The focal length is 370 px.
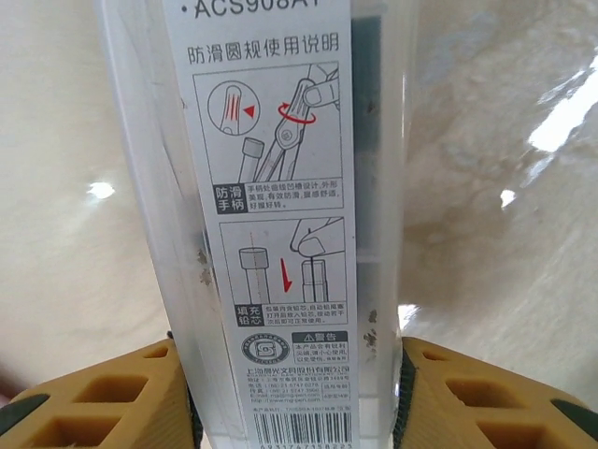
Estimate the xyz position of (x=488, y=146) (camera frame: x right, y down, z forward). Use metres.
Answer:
(0.042, -0.016, 0.079)

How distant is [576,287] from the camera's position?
8.8 centimetres

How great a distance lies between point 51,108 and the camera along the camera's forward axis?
10.4 cm

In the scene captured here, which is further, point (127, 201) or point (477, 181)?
point (127, 201)

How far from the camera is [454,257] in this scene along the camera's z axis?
0.303ft

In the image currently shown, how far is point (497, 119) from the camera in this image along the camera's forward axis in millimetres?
77

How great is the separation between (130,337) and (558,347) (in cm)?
14.1

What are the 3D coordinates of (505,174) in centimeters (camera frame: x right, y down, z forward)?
(4.6, -1.1, 8.1)

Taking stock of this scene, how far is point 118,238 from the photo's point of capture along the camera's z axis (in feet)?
0.394

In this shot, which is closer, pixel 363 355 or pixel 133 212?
pixel 363 355

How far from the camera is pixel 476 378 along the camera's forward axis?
0.070 m

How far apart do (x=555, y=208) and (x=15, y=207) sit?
0.161 metres

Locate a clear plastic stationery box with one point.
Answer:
(280,234)

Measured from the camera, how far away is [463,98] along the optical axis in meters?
0.077

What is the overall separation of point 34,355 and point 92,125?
0.124 meters

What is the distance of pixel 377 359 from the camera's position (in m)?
0.070

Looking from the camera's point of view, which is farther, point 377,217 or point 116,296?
point 116,296

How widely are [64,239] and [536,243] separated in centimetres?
14.3
